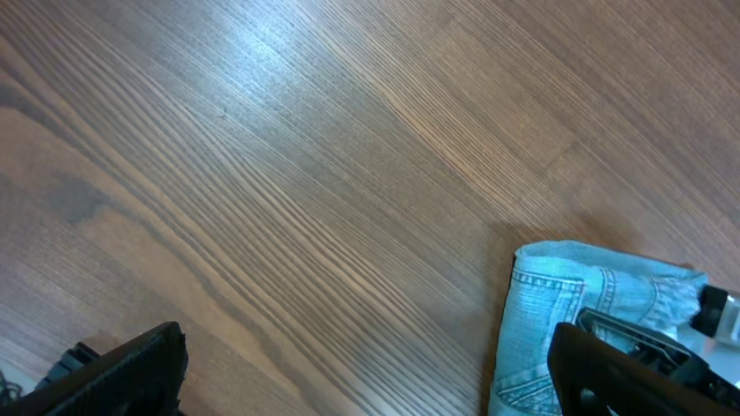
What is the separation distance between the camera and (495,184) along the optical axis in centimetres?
36.0

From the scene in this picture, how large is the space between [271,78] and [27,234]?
264 mm

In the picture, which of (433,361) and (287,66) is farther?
(433,361)

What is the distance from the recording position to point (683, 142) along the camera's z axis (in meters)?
0.367

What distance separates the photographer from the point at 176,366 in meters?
0.091

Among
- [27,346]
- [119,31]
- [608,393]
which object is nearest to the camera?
[608,393]

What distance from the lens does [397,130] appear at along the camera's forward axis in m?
0.348

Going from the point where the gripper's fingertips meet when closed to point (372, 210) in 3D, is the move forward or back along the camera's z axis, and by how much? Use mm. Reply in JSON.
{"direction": "forward", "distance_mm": 260}

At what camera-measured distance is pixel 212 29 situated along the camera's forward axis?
0.328 meters

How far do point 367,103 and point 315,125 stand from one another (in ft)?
0.170

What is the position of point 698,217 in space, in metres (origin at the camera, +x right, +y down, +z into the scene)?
(0.335, 0.009, 0.378)

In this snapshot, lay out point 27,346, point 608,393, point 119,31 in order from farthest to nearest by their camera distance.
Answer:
1. point 27,346
2. point 119,31
3. point 608,393

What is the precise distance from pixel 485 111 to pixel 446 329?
0.216 meters

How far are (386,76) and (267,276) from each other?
0.217 metres

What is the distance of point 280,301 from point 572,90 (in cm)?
34.4

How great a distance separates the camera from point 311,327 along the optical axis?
36.5cm

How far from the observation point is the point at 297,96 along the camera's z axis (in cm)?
33.9

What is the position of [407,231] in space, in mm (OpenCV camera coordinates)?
(35, 22, 360)

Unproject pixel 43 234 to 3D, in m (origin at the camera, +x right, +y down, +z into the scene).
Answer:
(-0.299, 0.023, 0.339)

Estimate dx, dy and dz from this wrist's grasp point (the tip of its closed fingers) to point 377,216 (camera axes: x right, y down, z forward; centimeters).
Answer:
(0.8, -2.6, 26.1)

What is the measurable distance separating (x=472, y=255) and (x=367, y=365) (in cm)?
15.1

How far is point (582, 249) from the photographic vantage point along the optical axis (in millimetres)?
349

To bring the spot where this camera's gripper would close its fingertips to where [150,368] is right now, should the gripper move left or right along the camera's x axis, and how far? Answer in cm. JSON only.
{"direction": "left", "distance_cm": 4.7}

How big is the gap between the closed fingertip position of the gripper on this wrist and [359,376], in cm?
30.9

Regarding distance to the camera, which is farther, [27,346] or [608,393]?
[27,346]

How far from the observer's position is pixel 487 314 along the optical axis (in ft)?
1.230
